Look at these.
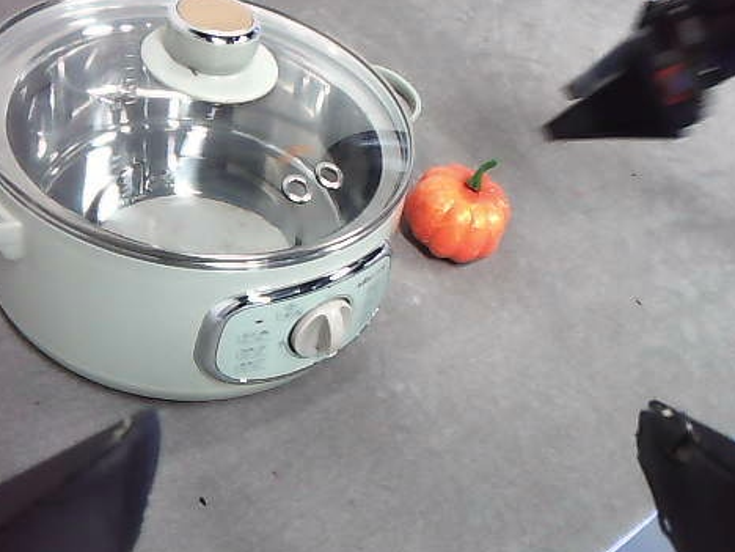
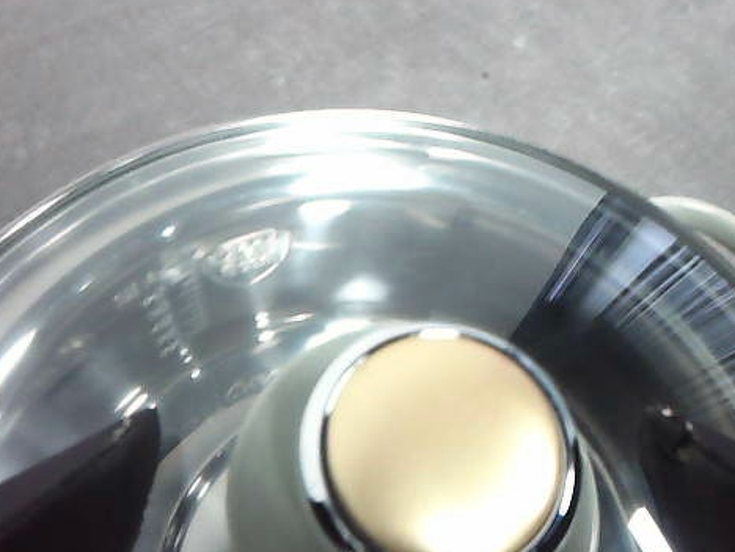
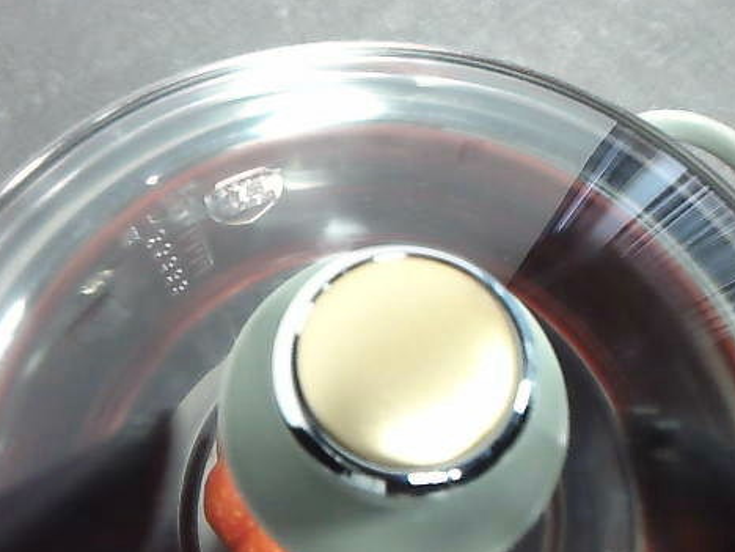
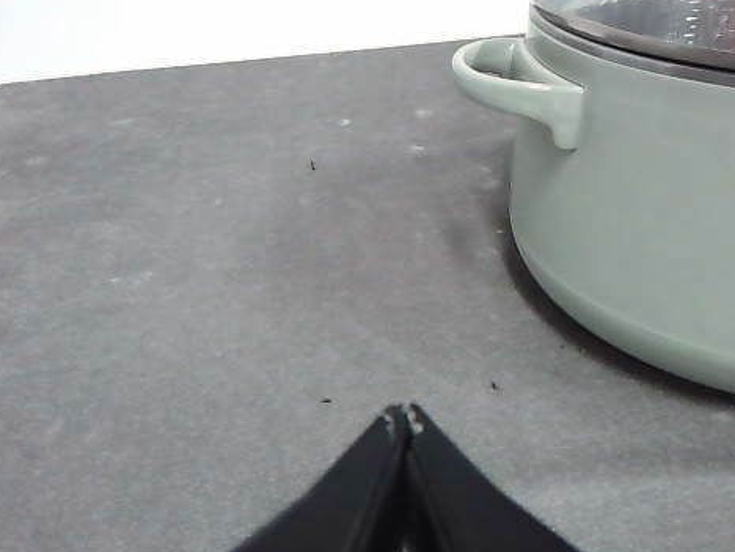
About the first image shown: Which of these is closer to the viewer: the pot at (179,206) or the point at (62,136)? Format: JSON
{"result": "point at (62,136)"}
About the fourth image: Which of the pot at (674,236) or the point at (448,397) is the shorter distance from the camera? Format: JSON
{"result": "pot at (674,236)"}
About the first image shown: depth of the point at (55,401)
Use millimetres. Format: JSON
{"result_mm": 422}
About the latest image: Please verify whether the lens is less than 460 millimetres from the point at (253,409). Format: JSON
{"result": true}
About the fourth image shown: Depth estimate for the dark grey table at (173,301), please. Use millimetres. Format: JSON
{"result_mm": 385}
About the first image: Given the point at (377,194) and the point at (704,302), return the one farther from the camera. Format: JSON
{"result": "point at (704,302)"}
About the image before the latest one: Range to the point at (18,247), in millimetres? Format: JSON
{"result_mm": 191}
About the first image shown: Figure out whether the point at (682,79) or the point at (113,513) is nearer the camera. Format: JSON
{"result": "point at (113,513)"}
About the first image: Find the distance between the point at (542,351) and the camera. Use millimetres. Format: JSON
{"result_mm": 537}
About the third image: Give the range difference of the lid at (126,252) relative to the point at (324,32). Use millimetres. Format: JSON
{"result_mm": -199}
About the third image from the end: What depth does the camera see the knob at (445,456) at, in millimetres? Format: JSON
{"result_mm": 115}
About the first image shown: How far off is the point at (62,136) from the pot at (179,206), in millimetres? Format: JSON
{"result_mm": 108}
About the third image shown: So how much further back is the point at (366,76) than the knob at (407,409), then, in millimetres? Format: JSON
{"result_mm": 99}
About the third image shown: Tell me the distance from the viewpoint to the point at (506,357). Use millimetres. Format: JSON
{"result_mm": 126}
